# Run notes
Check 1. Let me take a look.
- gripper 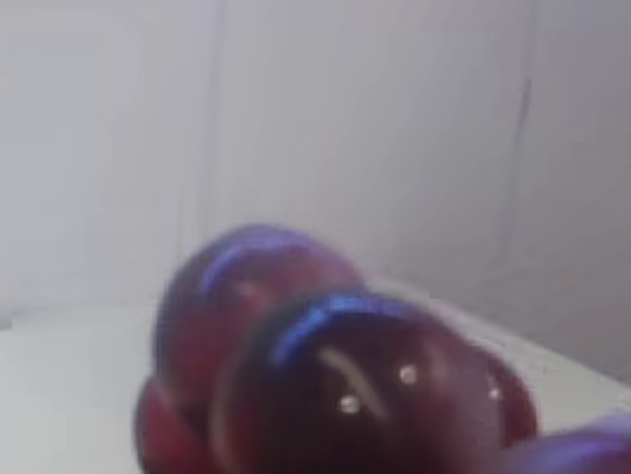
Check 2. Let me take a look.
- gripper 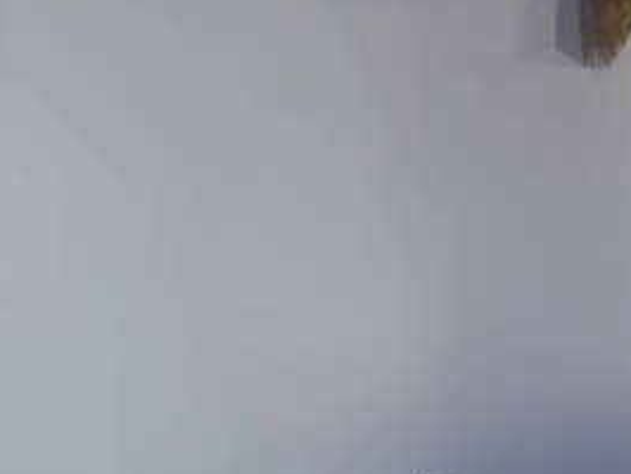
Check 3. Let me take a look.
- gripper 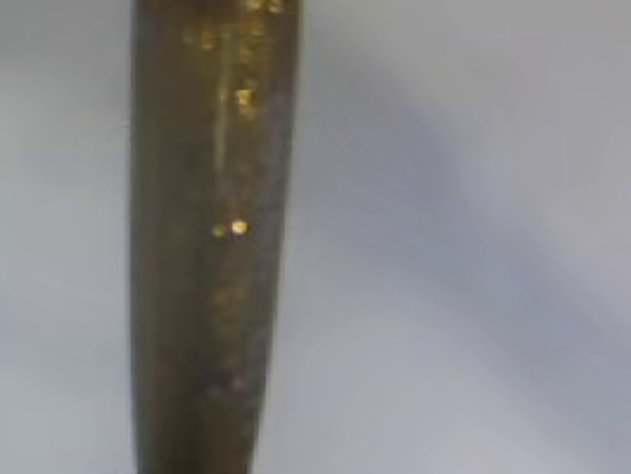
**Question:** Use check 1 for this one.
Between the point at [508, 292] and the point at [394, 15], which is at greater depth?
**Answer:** point at [508, 292]

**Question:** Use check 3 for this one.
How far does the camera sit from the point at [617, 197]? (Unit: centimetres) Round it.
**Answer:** 46

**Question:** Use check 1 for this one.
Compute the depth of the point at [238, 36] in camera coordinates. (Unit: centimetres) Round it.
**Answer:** 105

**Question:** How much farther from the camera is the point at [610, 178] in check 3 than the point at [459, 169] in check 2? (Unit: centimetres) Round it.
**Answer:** 18

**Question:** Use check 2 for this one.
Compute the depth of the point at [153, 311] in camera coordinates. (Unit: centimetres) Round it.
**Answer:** 27

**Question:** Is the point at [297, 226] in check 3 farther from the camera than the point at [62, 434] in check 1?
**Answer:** no

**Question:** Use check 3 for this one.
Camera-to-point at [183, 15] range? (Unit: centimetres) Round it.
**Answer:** 9

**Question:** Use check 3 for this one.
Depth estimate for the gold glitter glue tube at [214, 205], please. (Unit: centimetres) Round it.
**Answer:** 9

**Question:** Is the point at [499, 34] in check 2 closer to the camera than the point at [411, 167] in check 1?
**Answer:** yes

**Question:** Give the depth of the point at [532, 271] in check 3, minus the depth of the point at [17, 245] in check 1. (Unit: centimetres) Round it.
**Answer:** -56

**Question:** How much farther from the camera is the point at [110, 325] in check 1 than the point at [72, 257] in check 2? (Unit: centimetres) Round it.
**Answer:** 77

